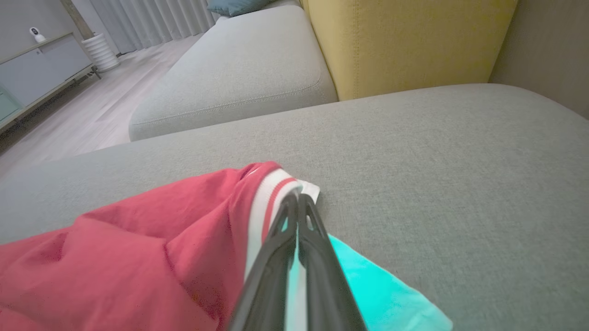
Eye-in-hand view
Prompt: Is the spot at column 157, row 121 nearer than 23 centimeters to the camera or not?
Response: no

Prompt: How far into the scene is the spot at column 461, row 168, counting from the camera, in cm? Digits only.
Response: 22.5

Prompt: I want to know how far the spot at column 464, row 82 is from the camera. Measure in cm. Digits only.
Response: 45.2

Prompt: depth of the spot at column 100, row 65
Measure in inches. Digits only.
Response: 102.8

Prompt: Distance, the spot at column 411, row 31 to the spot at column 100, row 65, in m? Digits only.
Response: 3.560

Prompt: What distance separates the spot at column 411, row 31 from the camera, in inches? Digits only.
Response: 15.2

